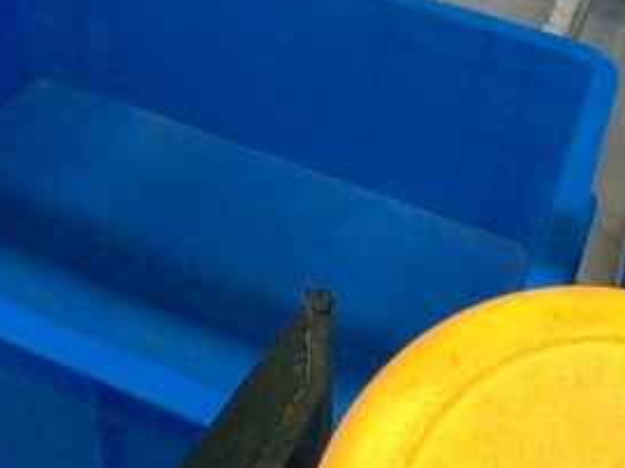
ok so point (38, 401) and point (3, 242), which one is further away from the camera in this shot
point (3, 242)
Is point (133, 63) less than 100 cm out from the lens?
yep
How far is point (42, 404) away from point (49, 10), in cm? Leave out the unit.
38.2
Between point (38, 401) and point (133, 63), what's the distance, in cm? Leave out the unit.
35.1
Can you tell how far point (42, 404) is from the camera, in cm? Leave out the unit.
37.2
Please determine how far apart point (3, 242) and point (353, 72) are. Report lengths in cm. Leave out the unit.
24.1
What depth does the camera see point (49, 10) at, in cm? Leave out the unit.
66.9
depth of point (353, 72)
Report lengths in cm. Leave out the unit.
59.4
